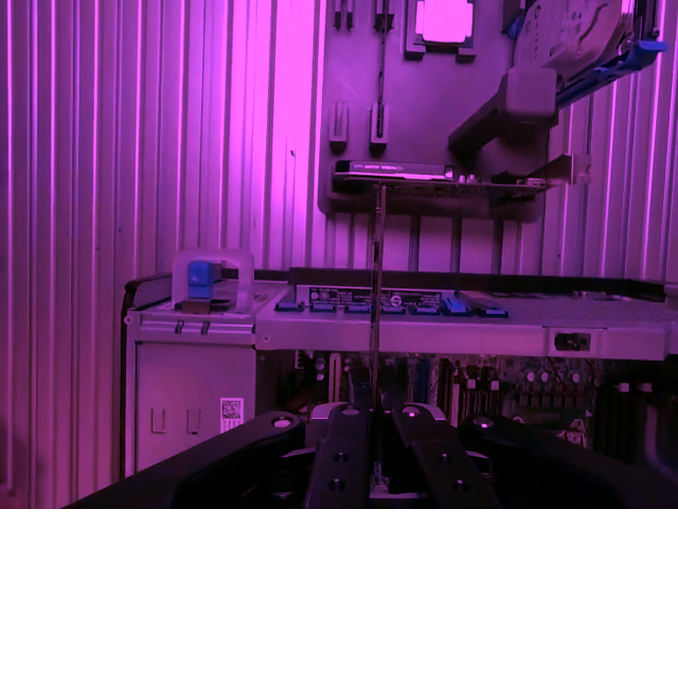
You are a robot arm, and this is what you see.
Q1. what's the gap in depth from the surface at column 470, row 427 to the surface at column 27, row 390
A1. 0.285 metres.

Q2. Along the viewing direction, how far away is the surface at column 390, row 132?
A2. 0.379 metres.

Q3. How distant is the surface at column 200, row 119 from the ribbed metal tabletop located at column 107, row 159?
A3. 0.095 metres.

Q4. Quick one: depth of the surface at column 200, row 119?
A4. 0.382 metres.

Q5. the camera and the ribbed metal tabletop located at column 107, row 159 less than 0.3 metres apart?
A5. No.

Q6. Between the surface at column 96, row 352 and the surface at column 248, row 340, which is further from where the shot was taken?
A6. The surface at column 96, row 352.

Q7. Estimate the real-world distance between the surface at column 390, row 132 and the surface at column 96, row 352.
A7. 0.340 metres.

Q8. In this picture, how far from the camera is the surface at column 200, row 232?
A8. 0.385 metres.

